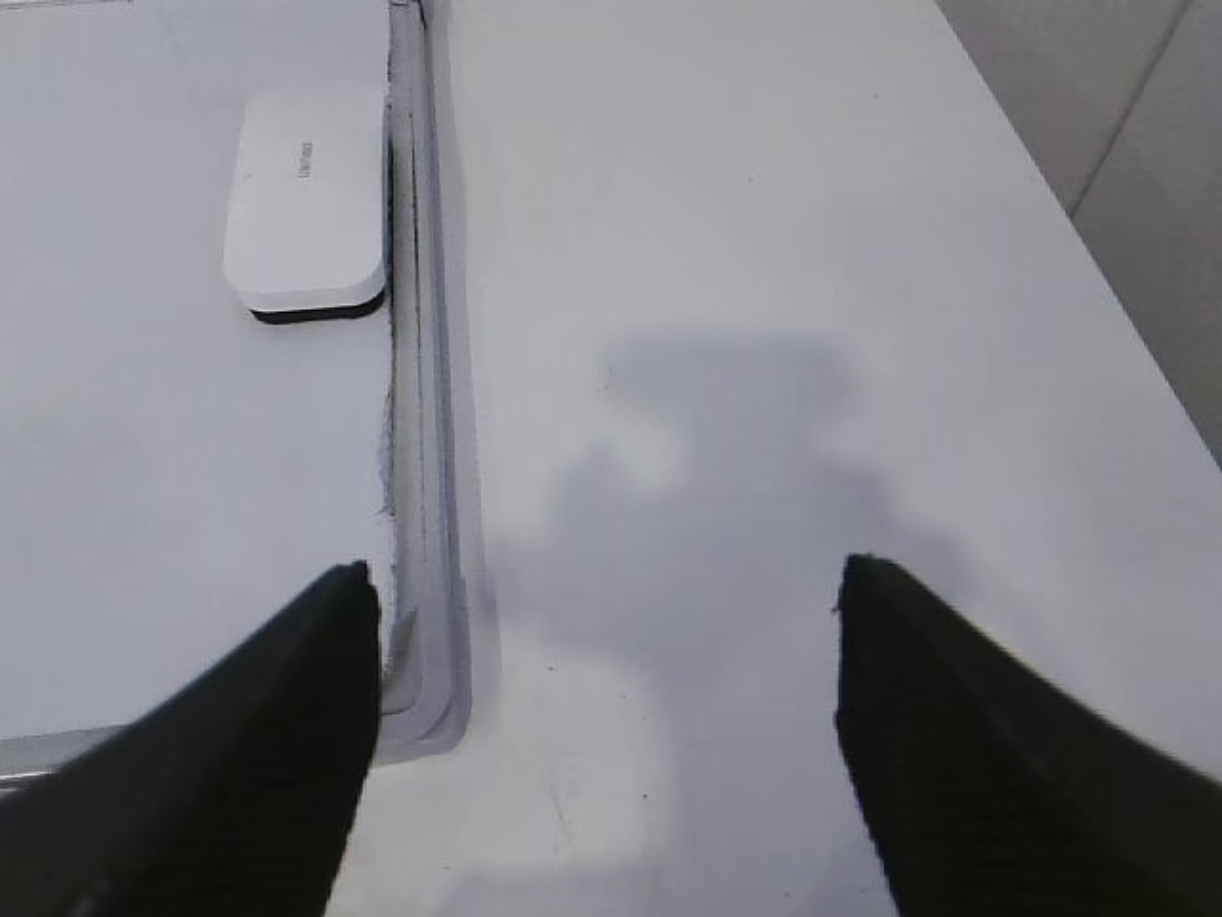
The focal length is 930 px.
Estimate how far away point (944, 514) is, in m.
0.34
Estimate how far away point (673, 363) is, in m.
0.39
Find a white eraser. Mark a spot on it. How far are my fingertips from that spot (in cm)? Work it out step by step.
Where the fingertips would meet: pixel (606, 620), depth ≈ 12.1 cm
White eraser: pixel (308, 205), depth ≈ 38.3 cm
Forward = object depth − fingertip depth = 38.3 − 12.1 = 26.2 cm
Right of the fingertips ≈ -12.4 cm
Down from the fingertips ≈ -11.4 cm
Total distance = √(forward² + right² + down²) = √(26.2² + (-12.4)² + (-11.4)²) = 31.1 cm
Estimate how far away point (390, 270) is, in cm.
39.2
